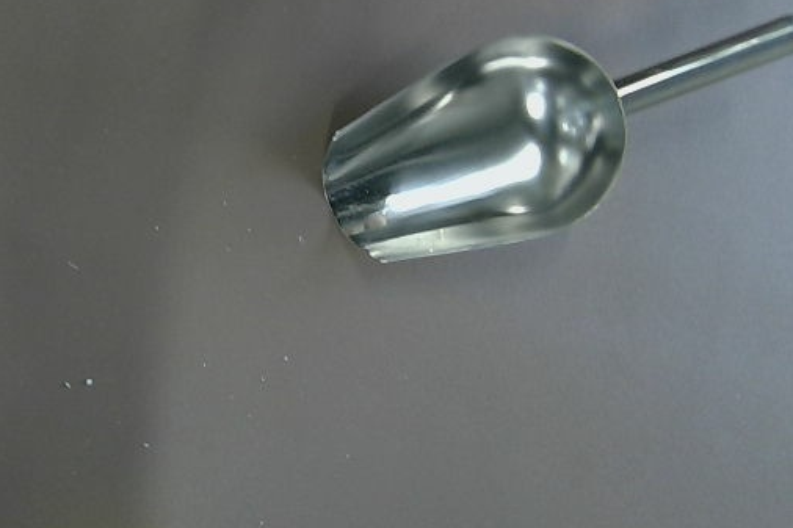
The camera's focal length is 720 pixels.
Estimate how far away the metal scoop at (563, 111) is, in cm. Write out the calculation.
Actual size ≈ 8.5 cm
Endpoints: (526, 37), (604, 193)
Size in the image = sqrt((604 - 526)^2 + (193 - 37)^2) = 174 px
Depth = focal length * actual size / size in the image = 720 * 8.5 / 174 = 35.2 cm
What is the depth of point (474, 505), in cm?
39.0
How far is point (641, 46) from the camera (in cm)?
39.9
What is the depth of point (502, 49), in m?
0.354
